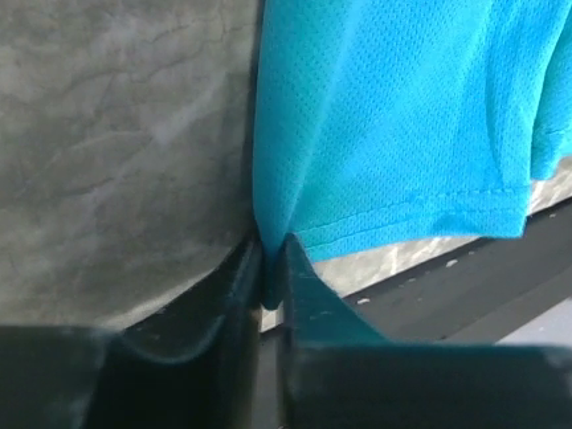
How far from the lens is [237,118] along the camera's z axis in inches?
4.73

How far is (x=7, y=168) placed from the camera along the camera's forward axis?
0.098 metres

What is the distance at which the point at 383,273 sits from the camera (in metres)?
0.210

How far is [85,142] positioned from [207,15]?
3.5cm

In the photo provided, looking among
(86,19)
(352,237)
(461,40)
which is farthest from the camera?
(352,237)

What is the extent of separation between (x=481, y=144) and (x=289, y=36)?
0.271 ft

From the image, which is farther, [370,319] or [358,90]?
[370,319]

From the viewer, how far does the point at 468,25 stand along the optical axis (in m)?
0.131

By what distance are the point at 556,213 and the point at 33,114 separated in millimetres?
263

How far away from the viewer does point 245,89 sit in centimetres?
11.6

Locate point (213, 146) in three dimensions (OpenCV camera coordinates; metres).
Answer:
(-0.017, -0.016, 0.122)

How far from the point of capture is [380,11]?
0.117 m

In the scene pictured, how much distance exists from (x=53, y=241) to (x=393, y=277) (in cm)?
14.2

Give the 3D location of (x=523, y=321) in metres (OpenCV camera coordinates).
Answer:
(0.162, 0.072, 0.354)

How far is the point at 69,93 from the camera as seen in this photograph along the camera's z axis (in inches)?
3.74

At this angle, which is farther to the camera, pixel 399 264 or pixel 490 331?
pixel 490 331

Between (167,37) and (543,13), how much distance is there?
106mm

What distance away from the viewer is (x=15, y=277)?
0.115 m

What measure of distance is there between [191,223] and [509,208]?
0.105 meters

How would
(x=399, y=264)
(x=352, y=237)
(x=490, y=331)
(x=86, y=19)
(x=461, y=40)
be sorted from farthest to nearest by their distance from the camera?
1. (x=490, y=331)
2. (x=399, y=264)
3. (x=352, y=237)
4. (x=461, y=40)
5. (x=86, y=19)

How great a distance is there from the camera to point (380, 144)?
0.468ft

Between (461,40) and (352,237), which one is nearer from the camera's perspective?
(461,40)

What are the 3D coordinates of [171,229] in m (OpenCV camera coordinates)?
(-0.029, 0.004, 0.131)
